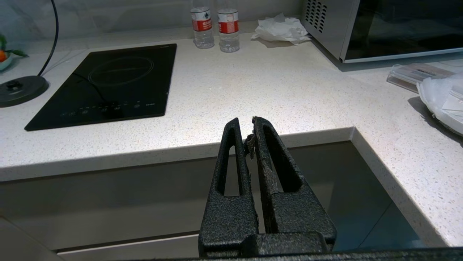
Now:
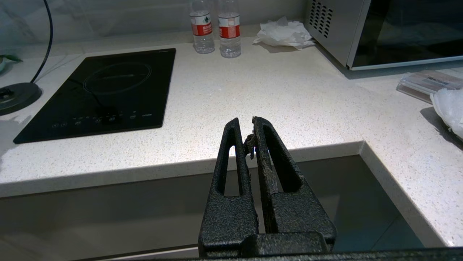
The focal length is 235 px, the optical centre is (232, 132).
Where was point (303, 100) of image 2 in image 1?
[298, 91]
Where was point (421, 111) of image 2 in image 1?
[408, 100]
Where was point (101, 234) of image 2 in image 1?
[106, 219]
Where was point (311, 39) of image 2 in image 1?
[307, 34]
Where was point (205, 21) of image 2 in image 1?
[205, 17]
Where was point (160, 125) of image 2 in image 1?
[163, 114]
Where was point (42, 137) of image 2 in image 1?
[51, 125]
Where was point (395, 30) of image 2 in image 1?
[385, 24]
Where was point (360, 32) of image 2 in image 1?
[352, 26]
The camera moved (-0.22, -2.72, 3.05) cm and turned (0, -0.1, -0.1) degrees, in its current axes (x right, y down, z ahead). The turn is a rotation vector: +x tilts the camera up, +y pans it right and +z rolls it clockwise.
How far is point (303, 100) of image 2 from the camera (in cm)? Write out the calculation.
In image 1: (298, 91)
Lens distortion: small
Corrected for the turn = (298, 91) rotated by (0, 0.1, 0.1) degrees = (299, 91)
Disparity in y = 91 − 100 = -9 px, too small to triangulate
Estimated depth ≈ 55.3 cm
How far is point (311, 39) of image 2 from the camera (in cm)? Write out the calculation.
In image 1: (307, 34)
Lens distortion: small
Corrected for the turn = (307, 34) rotated by (0, 0.1, 0.1) degrees = (308, 34)
Disparity in y = 34 − 39 = -5 px, too small to triangulate
Estimated depth ≈ 80.0 cm
